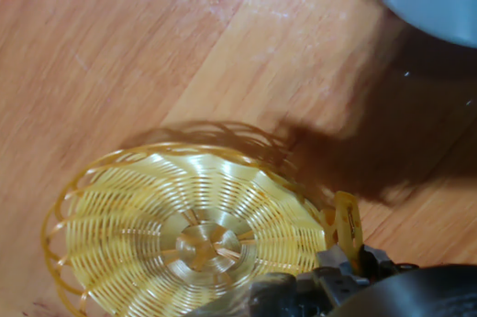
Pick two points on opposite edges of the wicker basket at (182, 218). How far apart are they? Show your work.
Actual size ≈ 18.9 cm
Edges: (50, 270), (294, 184)
Size in pixels = √((294 - 50)² + (270 - 184)²) = 259 px
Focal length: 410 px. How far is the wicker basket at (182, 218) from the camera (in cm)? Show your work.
Depth = focal length × actual size / size in pixels = 410 × 18.9 / 259 = 29.9 cm
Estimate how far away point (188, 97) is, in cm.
28.5
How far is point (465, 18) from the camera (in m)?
0.22
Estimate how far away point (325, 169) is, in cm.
30.2
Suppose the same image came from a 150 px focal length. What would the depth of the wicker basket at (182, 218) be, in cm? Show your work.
Depth = focal length × actual size / size in pixels = 150 × 18.9 / 259 = 10.9 cm
